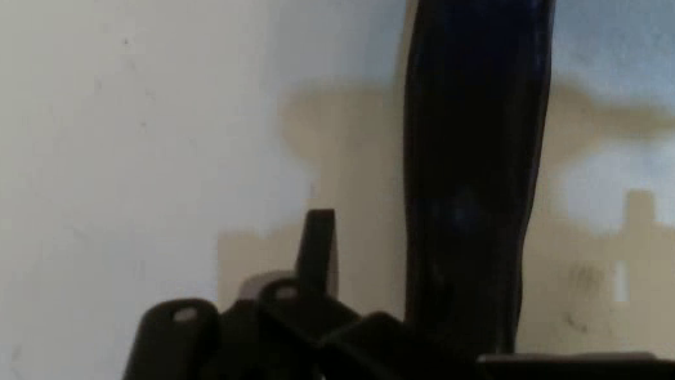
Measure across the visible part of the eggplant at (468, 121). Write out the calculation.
Real size ≈ 3.9 cm
Edges: (403, 116), (543, 128)
Size in pixels = √((543 − 403)² + (128 − 116)²) = 141 px
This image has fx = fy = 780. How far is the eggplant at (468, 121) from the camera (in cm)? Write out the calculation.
Distance = focal length × real size ÷ size in pixels = 780 × 3.9 ÷ 141 = 21.6 cm
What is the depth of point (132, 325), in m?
0.261
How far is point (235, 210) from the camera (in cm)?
25.5
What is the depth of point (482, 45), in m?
0.213
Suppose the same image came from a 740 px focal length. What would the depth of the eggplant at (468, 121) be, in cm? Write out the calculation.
Distance = focal length × real size ÷ size in pixels = 740 × 3.9 ÷ 141 = 20.5 cm
